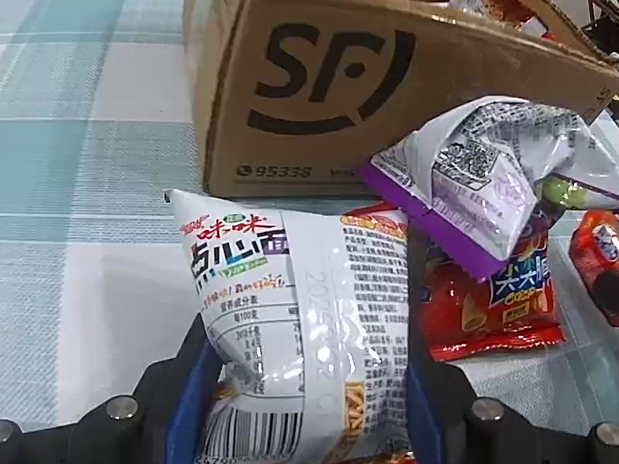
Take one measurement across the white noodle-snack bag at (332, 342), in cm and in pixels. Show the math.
Physical span ≈ 4.5 cm
Endpoints: (214, 346), (406, 341)
Span in pixels = √((406 − 214)² + (346 − 341)²) = 192 px
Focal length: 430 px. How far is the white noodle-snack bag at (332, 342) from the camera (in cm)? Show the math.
Distance from the camera = focal length × physical span / span in pixels = 430 × 4.5 / 192 = 10.1 cm
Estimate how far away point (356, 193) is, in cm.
20.2
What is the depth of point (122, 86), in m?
0.215
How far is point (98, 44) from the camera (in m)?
0.233
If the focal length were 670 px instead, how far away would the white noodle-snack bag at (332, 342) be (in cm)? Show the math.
Distance from the camera = focal length × physical span / span in pixels = 670 × 4.5 / 192 = 15.7 cm
